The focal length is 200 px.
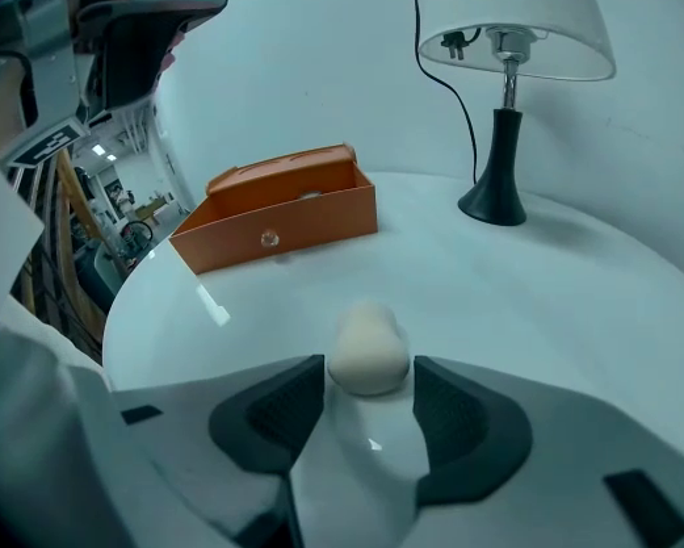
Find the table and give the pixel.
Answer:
(574, 298)

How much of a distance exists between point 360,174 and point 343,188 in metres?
0.059

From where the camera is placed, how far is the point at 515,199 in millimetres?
192

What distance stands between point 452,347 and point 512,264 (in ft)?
0.382

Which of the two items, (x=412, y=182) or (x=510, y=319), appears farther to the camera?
(x=412, y=182)

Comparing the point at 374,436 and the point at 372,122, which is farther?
the point at 372,122

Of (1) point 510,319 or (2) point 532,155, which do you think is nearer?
(1) point 510,319

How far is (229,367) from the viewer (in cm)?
13.7

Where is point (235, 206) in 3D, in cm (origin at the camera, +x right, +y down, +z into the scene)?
(-17.9, -10.8, 30.4)

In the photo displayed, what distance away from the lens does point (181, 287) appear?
22.1 centimetres

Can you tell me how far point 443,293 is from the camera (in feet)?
0.498

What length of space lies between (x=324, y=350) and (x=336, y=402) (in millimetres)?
37

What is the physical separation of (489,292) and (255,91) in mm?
873

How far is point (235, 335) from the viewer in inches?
6.21

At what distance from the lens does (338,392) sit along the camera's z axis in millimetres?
115

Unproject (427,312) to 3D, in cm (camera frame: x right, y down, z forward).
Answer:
(6.5, 3.0, 14.3)

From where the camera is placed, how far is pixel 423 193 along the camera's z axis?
299 mm

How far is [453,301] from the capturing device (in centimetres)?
14.4
